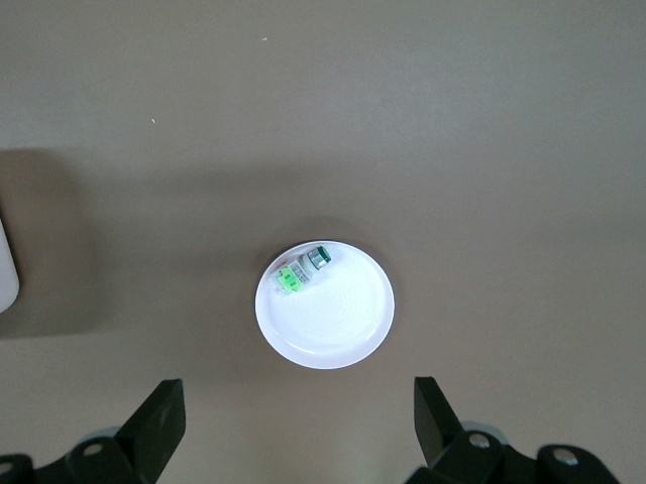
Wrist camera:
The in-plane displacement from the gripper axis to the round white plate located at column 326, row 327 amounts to 16 mm to the right and 99 mm down.
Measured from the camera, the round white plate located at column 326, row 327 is 542 mm away.
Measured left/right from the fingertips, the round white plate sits 16 mm to the right.
